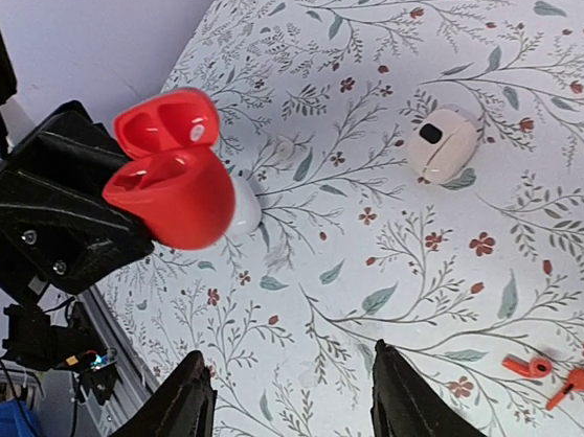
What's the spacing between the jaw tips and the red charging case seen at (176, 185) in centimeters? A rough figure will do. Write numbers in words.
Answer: Six centimetres.
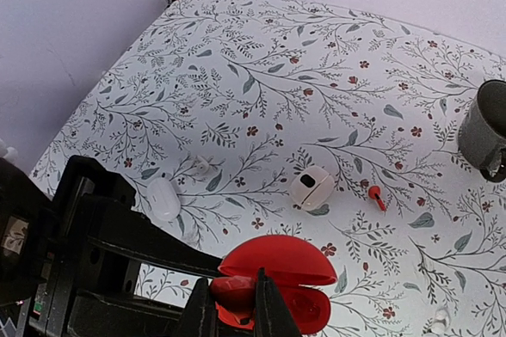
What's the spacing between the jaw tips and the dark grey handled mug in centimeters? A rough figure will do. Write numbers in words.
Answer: Thirty-three centimetres.
